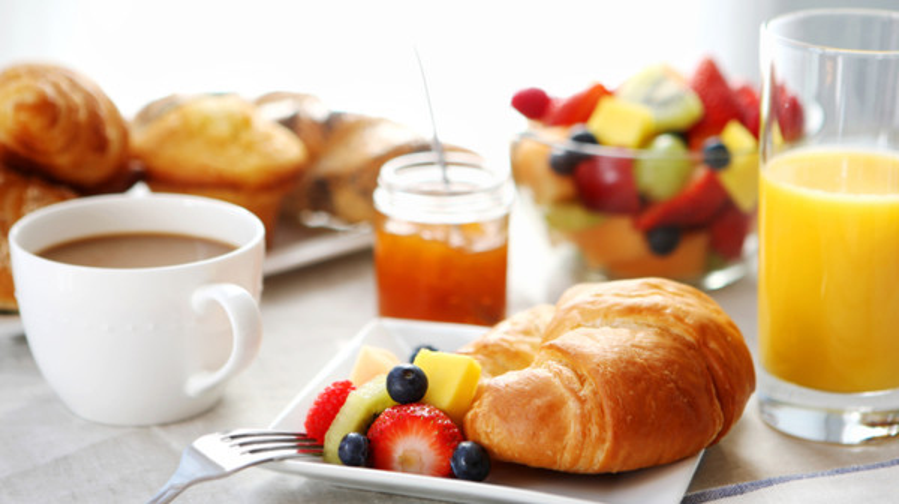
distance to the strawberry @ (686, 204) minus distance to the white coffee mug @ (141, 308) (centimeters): 14.1
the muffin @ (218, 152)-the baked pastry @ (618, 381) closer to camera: baked pastry
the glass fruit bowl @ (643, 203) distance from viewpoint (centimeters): 85.4
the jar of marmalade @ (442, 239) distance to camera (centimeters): 83.6
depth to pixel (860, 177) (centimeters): 71.3
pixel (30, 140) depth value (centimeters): 82.4
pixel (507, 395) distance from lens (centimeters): 66.9
